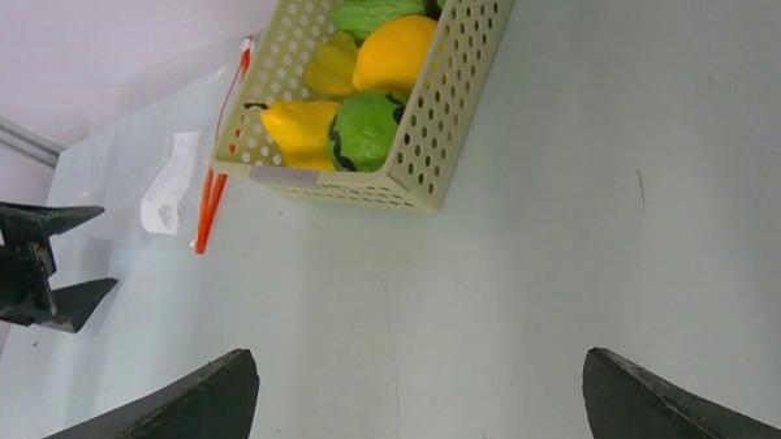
Question: What is the distance that the fingertips are from the yellow fruit at <395, 47>? [cm]
Answer: 36.7

